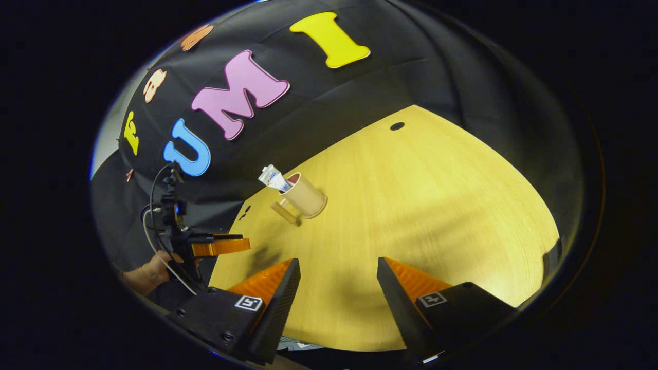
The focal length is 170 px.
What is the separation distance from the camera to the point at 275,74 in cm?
42.9

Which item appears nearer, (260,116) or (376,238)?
(376,238)

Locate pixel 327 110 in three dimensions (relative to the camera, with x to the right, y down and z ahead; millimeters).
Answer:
(-10, -353, 576)

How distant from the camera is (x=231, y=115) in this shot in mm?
523

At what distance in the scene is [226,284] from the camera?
0.46m

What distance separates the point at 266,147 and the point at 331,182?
39.4cm

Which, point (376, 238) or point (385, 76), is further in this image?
point (385, 76)

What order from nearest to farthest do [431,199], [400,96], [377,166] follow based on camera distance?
[431,199] → [377,166] → [400,96]

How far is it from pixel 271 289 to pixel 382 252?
0.627 ft

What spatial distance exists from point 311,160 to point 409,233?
1.920 feet

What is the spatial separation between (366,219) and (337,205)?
101 millimetres

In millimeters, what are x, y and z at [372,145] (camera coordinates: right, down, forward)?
(137, -163, 493)

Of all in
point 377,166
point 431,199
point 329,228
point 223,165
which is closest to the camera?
point 431,199

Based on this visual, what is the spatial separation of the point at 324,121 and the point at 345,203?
1.396 ft

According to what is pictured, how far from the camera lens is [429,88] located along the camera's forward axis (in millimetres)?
459

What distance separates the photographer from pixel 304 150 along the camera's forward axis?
711 millimetres

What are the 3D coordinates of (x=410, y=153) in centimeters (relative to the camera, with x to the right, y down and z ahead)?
(19.9, -10.3, 36.0)

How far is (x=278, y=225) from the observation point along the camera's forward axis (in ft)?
1.66

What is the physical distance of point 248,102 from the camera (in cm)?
49.5

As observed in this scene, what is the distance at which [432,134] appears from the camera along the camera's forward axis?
1.171 ft

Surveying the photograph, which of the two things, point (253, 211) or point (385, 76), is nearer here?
point (385, 76)

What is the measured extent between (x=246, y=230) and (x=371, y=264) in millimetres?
601

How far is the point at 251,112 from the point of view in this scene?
53.4cm
